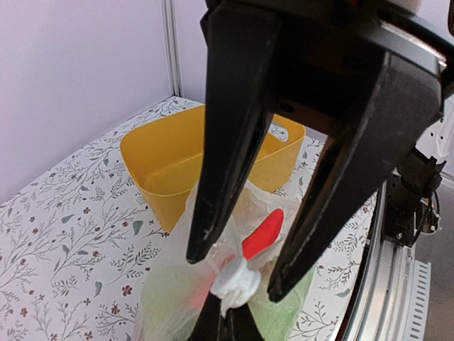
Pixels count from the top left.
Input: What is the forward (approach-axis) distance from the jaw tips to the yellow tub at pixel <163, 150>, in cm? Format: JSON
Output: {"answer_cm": 39.1}
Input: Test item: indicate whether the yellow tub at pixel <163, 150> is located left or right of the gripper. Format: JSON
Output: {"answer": "left"}
